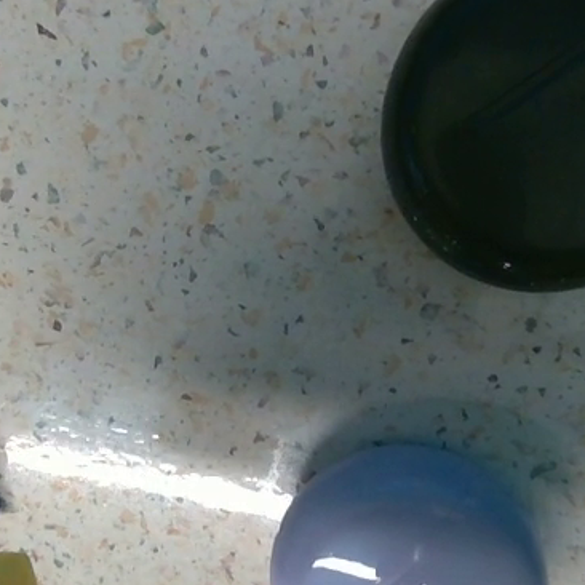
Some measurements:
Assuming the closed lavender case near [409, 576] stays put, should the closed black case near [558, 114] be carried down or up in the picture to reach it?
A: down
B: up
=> A: down
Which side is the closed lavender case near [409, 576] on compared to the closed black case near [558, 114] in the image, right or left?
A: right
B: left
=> B: left
